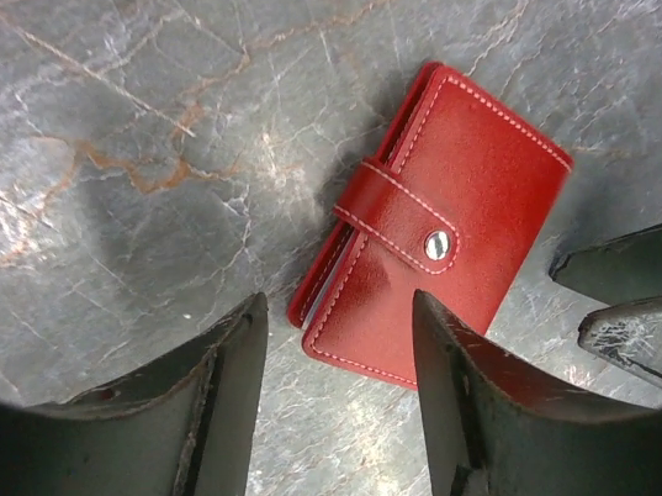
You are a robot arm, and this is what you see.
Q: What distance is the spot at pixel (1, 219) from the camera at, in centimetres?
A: 13.0cm
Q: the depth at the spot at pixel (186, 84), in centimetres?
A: 13.9cm
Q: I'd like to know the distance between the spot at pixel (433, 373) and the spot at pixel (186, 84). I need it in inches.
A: 4.1in
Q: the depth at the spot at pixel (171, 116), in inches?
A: 5.5in
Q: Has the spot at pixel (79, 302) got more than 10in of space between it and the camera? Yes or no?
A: no
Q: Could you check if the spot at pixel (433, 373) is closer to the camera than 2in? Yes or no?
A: no
